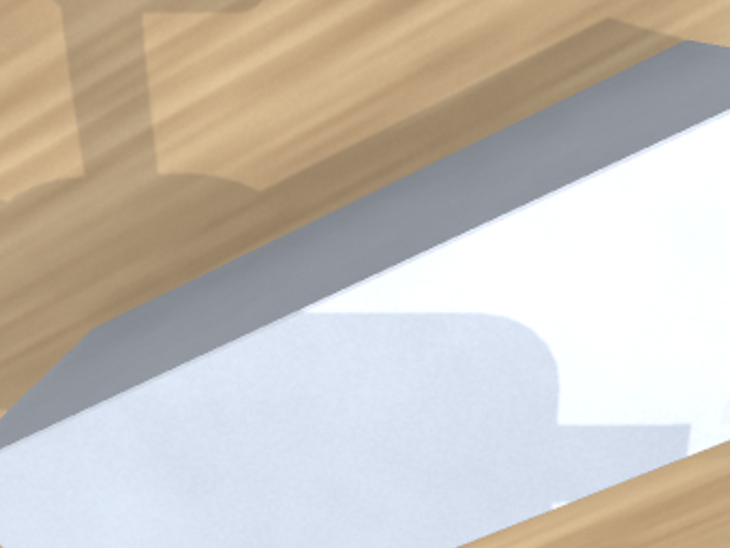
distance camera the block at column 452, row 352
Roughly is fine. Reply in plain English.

The range from the camera to the block at column 452, row 352 is 12 cm.

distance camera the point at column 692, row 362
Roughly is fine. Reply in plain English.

The range from the camera to the point at column 692, row 362 is 11 cm.

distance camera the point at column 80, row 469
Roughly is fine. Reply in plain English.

The range from the camera to the point at column 80, row 469 is 13 cm.

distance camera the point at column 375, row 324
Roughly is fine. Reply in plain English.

The range from the camera to the point at column 375, row 324 is 12 cm.

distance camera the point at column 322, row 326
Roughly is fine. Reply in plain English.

The range from the camera to the point at column 322, row 326 is 12 cm.

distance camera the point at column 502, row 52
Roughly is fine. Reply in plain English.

The range from the camera to the point at column 502, row 52 is 16 cm.

